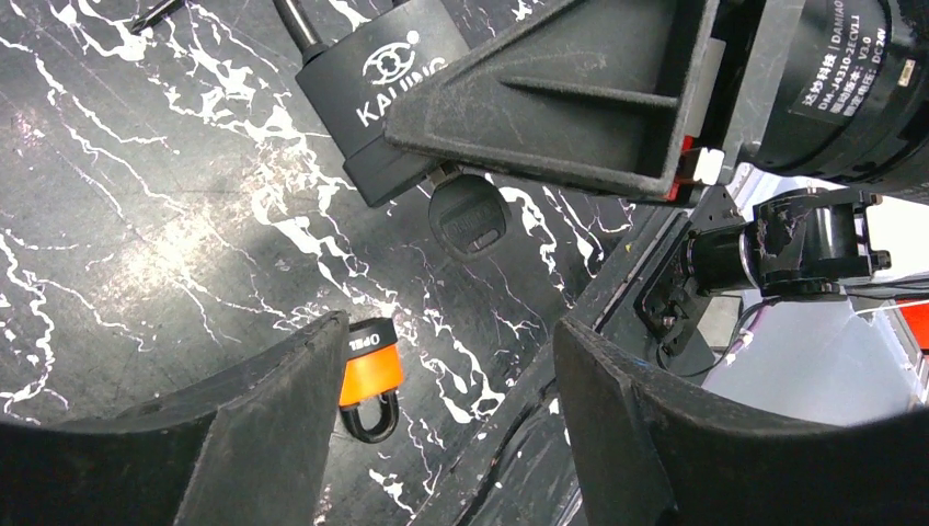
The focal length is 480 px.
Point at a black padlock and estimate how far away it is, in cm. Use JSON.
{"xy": [359, 73], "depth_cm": 14.0}
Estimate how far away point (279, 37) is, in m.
0.298
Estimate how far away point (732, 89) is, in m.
0.127
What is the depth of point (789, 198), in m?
0.369
